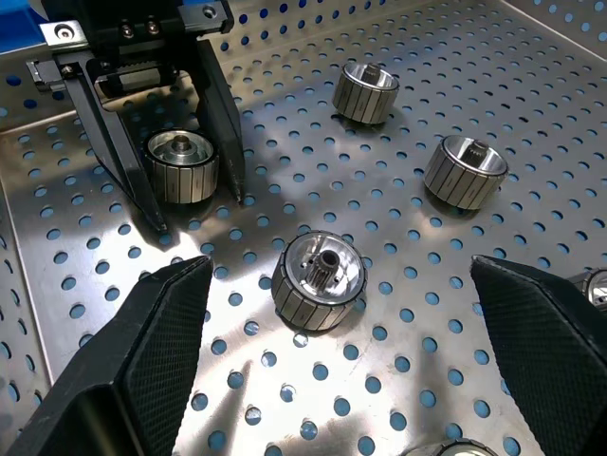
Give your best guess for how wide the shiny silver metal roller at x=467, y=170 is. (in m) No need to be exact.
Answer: roughly 0.03 metres
